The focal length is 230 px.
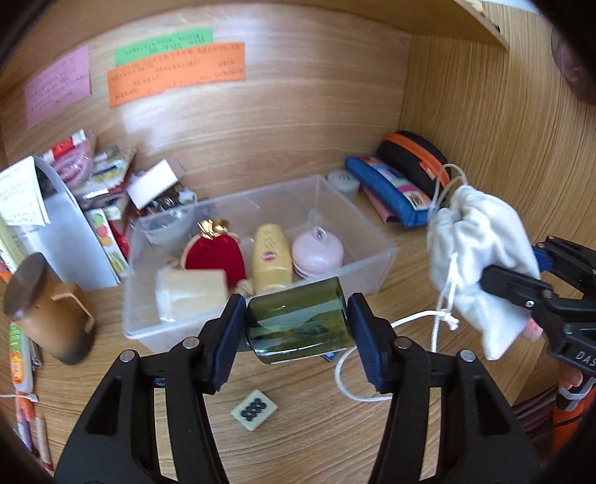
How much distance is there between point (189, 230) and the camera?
0.927ft

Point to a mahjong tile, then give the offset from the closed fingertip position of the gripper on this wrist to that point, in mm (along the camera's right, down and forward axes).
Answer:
[254,408], offset (-36, 104, 20)

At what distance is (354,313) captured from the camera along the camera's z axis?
109 millimetres

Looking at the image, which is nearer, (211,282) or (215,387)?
(215,387)

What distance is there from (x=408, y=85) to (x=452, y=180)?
0.706 ft

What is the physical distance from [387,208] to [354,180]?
0.310 feet

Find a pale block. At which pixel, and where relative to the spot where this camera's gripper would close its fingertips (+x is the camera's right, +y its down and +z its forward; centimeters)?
(190, 294), offset (-9.5, 1.2, 5.2)

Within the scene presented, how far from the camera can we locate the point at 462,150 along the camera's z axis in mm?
293

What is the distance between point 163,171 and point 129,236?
0.101 m

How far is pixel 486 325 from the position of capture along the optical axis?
9.5cm

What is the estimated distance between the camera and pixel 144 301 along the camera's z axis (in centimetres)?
18.5

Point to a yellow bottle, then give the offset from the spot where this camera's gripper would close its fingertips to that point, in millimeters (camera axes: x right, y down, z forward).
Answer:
(271, 259), offset (-30, -14, 128)

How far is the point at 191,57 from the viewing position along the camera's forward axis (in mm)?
215

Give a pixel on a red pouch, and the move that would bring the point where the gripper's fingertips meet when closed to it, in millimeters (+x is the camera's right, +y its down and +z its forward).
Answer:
[216,257], offset (-95, -16, 127)

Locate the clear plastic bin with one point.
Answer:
(373,261)

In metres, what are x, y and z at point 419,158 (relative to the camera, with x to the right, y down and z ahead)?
(0.202, -0.137, 0.325)

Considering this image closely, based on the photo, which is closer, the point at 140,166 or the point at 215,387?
the point at 215,387

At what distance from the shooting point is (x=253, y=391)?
0.175m

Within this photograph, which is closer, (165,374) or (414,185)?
(165,374)

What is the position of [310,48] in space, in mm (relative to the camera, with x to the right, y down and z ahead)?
(19, -304, 265)

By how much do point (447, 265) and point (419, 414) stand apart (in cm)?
8.3

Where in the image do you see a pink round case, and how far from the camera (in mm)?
(317, 253), 255 mm

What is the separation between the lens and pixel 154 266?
253 mm
